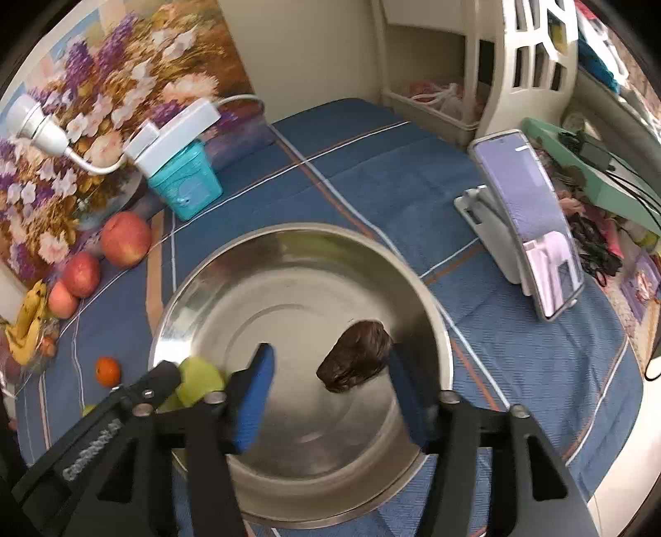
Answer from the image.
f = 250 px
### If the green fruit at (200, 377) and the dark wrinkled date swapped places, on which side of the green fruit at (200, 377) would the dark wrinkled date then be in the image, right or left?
Left.

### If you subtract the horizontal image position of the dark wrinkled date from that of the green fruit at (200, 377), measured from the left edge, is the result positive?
No.

